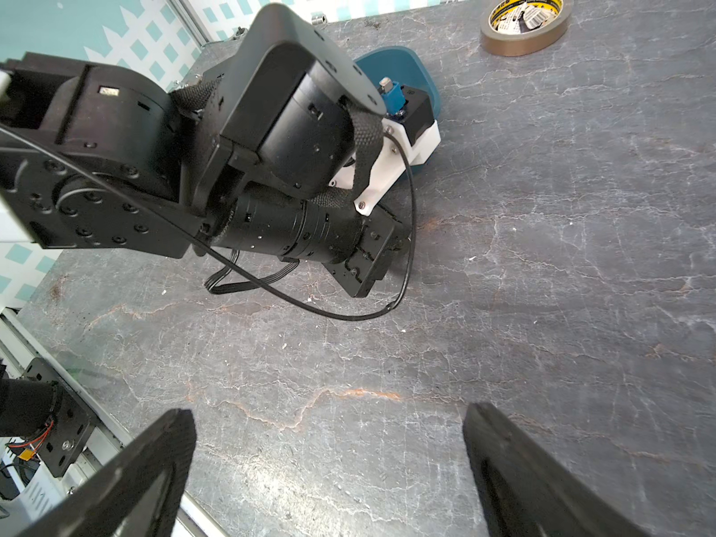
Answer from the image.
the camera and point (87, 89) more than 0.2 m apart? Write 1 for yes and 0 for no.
0
